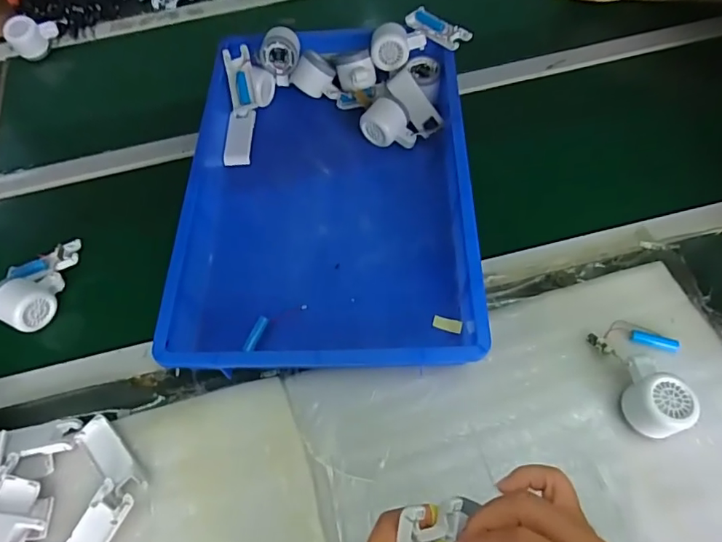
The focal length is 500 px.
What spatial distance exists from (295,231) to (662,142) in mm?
543

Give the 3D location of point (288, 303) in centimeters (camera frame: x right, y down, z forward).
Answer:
(-9.1, 4.1, 62.4)

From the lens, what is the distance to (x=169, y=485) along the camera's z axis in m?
0.532

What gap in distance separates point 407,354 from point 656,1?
0.762 metres

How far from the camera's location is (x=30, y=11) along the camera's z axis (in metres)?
0.943

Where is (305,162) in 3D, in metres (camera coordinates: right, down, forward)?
(-0.083, -0.162, 0.744)

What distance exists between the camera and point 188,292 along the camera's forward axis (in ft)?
1.971

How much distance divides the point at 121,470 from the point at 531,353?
47.4 centimetres

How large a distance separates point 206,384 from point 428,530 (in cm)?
36.8

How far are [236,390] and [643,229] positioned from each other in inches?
21.82

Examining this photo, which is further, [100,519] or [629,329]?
[629,329]

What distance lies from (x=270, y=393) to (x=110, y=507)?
195 mm

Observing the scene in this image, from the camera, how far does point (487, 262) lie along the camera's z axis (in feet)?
2.169

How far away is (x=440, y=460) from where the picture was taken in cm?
53.8

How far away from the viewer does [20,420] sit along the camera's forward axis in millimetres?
573

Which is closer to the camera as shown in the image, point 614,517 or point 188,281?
point 614,517

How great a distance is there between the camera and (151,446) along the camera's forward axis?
55.2 centimetres

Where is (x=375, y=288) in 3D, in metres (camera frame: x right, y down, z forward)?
(0.018, 0.023, 0.639)

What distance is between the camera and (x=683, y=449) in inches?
20.59

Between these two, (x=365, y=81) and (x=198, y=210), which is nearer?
(x=198, y=210)

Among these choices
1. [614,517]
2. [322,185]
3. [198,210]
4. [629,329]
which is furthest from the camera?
[322,185]

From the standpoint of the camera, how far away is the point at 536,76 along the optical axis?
801mm

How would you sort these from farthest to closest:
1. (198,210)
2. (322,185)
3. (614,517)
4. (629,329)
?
(322,185)
(198,210)
(629,329)
(614,517)
